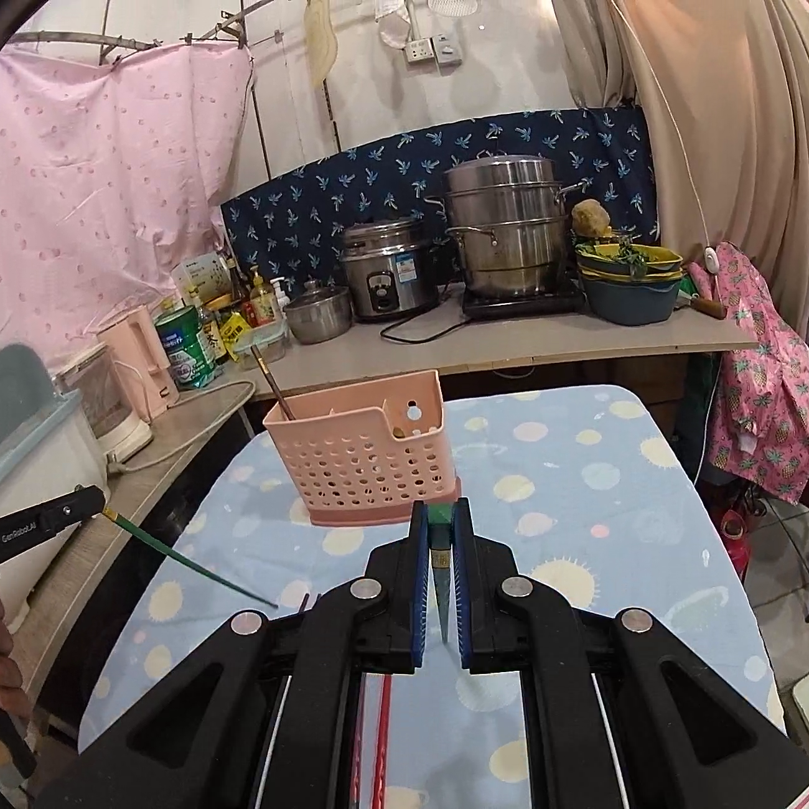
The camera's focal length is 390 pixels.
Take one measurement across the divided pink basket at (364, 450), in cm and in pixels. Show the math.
Actual size ≈ 15.9 cm
Opposite edges: (348, 385), (375, 524)
Size in pixels = √((375 - 348)² + (524 - 385)²) = 142 px
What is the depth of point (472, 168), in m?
0.693
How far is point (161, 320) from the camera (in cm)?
79.5
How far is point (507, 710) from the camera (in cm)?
22.3
